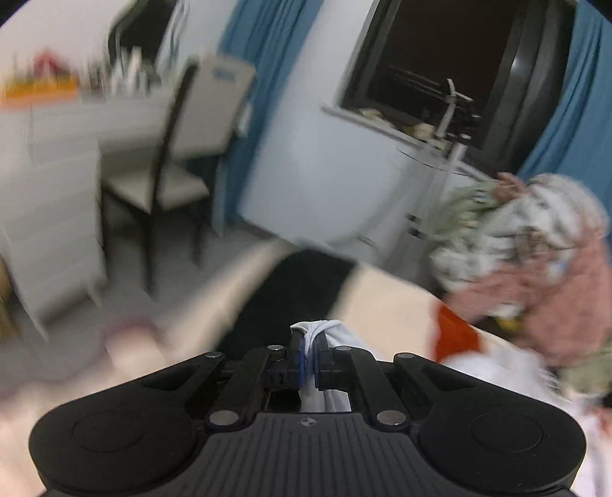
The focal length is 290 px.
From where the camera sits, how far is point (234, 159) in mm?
1390

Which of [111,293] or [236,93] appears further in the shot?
[111,293]

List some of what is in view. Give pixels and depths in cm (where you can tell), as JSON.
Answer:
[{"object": "chair", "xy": [172, 153], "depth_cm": 75.4}, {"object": "white T-shirt", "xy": [344, 337]}]

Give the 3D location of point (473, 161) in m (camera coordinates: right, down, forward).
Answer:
(0.803, -0.513, 1.143)

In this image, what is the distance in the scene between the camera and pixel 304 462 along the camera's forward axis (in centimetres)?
4.7

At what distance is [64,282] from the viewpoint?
68.3 centimetres

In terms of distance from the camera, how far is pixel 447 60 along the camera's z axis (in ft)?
3.302

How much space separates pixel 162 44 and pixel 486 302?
5.385 ft

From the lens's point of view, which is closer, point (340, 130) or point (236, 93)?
point (236, 93)

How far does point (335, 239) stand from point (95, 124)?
1.213 meters

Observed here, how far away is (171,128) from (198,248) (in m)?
0.674

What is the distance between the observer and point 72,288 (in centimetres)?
73.1

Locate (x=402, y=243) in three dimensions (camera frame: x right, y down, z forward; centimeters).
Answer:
(41.1, -10.2, 119.6)

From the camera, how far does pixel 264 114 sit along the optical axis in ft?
4.219

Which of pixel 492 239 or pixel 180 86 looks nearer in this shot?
pixel 180 86

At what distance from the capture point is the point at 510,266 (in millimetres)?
763

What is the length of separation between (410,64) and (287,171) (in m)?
0.873

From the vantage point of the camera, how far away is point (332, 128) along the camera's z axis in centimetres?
127.8
